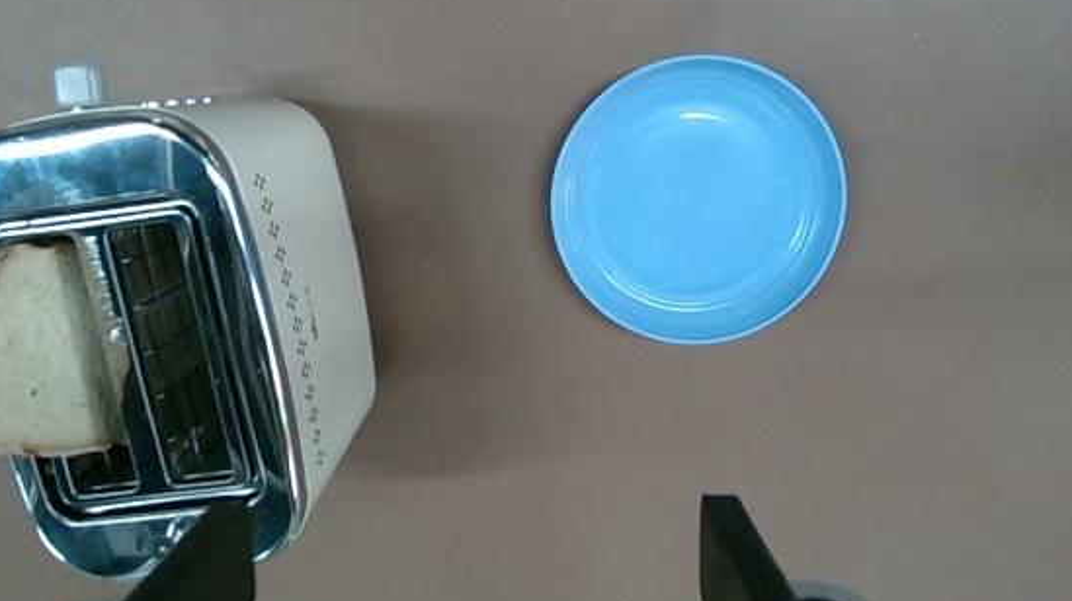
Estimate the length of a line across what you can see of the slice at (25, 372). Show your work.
Real span ≈ 9.8 cm
Edges: (21, 244), (29, 455)
Span in the image = √((29 − 21)² + (455 − 244)²) = 211 px
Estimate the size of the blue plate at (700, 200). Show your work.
Real span ≈ 20.0 cm
Edges: (551, 199), (846, 199)
Span in the image = 846 − 551 = 295 px
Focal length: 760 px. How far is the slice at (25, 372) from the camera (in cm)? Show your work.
Distance = focal length × real span ÷ span in the image = 760 × 9.8 ÷ 211 = 35.3 cm
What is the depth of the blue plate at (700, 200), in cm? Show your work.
Distance = focal length × real span ÷ span in the image = 760 × 20.0 ÷ 295 = 51.5 cm
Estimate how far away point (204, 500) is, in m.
0.39
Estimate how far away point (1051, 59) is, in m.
0.51
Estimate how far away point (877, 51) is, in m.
0.51
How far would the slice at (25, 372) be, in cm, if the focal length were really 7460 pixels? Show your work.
Distance = focal length × real span ÷ span in the image = 7460 × 9.8 ÷ 211 = 346.5 cm
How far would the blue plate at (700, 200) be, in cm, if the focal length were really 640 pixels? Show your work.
Distance = focal length × real span ÷ span in the image = 640 × 20.0 ÷ 295 = 43.4 cm
